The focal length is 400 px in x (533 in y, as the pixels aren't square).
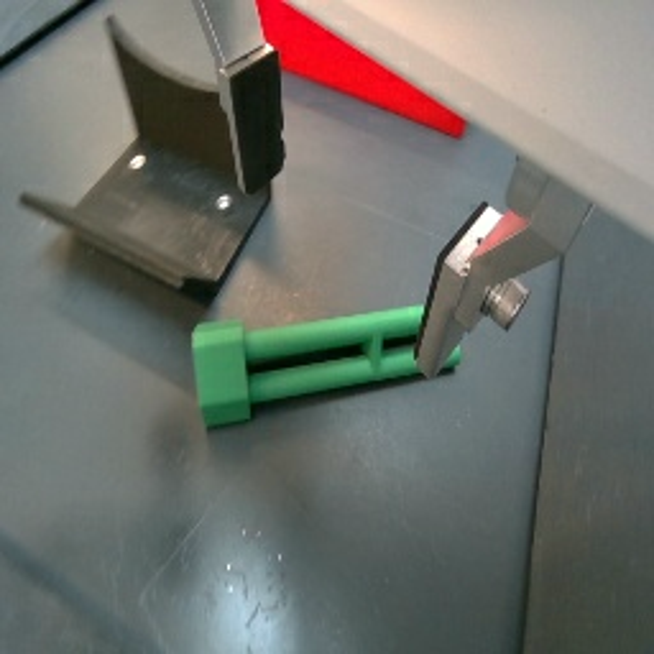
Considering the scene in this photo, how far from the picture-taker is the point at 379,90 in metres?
0.35

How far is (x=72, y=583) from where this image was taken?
0.600 ft

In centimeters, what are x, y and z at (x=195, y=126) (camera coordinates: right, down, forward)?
(-8.9, -10.8, 28.4)

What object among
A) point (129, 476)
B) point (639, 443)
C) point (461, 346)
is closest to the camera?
point (639, 443)

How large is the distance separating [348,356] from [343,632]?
0.352ft

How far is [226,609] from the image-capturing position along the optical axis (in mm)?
181

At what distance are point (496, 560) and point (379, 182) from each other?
21.4 centimetres

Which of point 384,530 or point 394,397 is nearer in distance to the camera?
point 384,530

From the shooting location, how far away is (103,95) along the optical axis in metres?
0.35

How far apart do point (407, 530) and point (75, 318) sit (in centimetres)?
21.8

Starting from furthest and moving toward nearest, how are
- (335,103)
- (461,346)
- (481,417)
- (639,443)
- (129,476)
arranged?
(335,103)
(461,346)
(481,417)
(129,476)
(639,443)

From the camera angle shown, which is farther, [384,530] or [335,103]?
[335,103]

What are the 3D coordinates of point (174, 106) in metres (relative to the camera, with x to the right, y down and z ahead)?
(-0.102, -0.118, 0.281)

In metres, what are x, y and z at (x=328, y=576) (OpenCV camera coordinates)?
(0.004, 0.089, 0.189)

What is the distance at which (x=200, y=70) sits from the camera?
1.238ft

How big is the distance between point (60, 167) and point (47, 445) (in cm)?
18.1

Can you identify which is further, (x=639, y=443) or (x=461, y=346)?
(x=461, y=346)

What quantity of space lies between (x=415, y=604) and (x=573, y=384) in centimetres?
12.6

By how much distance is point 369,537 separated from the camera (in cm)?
19.7

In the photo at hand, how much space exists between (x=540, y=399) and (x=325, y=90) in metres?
0.27

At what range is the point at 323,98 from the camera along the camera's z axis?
36.4cm

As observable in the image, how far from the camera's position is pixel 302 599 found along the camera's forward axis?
18.4 centimetres

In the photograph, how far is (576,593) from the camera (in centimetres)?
16.8
